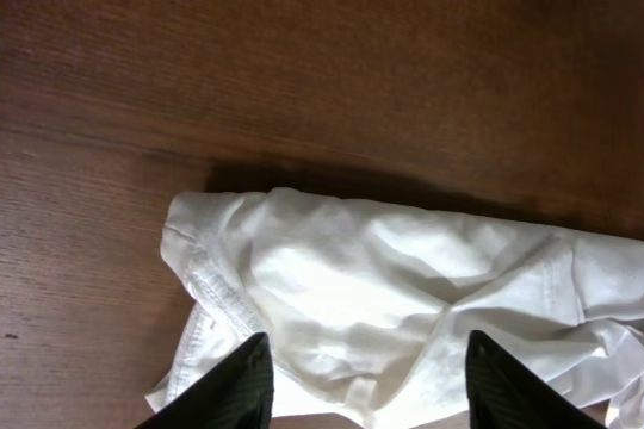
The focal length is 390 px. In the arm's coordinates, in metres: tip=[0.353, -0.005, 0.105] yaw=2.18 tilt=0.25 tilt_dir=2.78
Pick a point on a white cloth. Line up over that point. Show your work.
White cloth: at (366, 279)
Spot straight below the gripper: (331, 231)
Offset right in the picture ≈ 0.016 m
Offset up in the picture ≈ -0.024 m
Picture right, in the arm's axes = (cos(yaw), sin(yaw)) = (cos(2.18), sin(2.18)) = (-0.572, 0.820)
Picture up, in the arm's axes = (-sin(yaw), cos(yaw)) = (-0.820, -0.572)
Move = offset right * picture right + offset up * picture up = 0.016 * (-0.572, 0.820) + (-0.024) * (-0.820, -0.572) = (0.011, 0.027) m
Target = tip + move = (0.353, -0.005) + (0.011, 0.027) = (0.364, 0.022) m
Length of the move = sqrt(0.011^2 + 0.027^2) = 0.029 m
Already lined up (within 0.02 m)? 0.029 >= 0.02, so no
